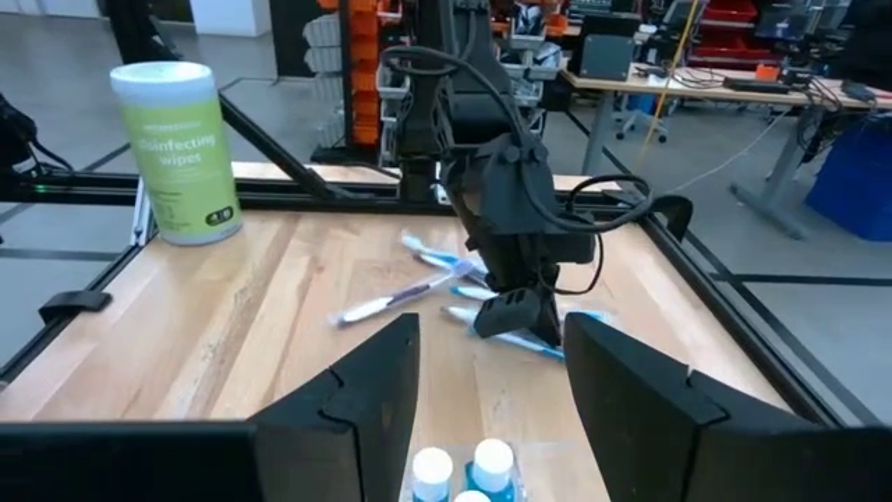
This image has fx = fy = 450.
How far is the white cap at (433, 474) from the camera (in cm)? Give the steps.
Real size ≈ 2.2 cm
Edges: (413, 474), (450, 474)
Size in pixels = 450 − 413 = 37 px
Depth = focal length × real size / size in pixels = 450 × 2.2 / 37 = 26.8 cm
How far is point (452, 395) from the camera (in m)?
0.415
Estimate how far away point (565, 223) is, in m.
0.340
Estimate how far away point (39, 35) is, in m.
4.934
